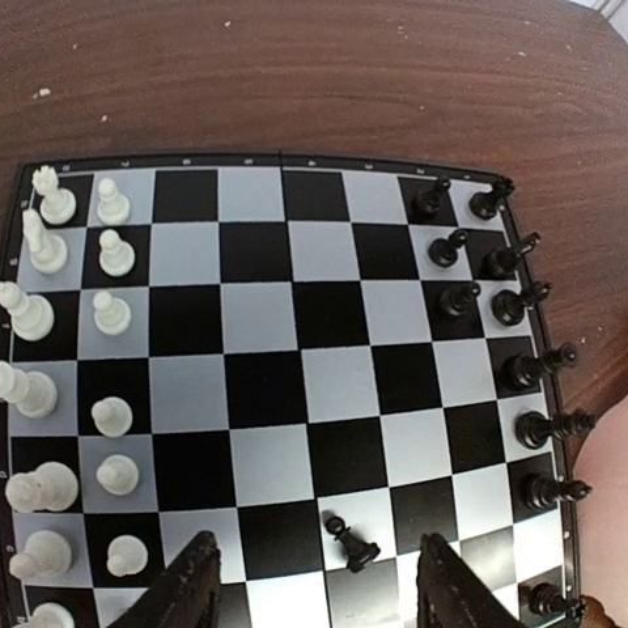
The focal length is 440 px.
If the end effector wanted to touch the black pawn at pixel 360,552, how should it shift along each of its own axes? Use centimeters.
1.6 cm to the right / 6.4 cm down / 4.8 cm forward
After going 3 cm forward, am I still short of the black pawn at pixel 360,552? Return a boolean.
true
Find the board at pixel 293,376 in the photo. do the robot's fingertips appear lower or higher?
lower
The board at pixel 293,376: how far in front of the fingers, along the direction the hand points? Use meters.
0.097 m
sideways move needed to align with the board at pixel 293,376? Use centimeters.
1.2 cm to the left
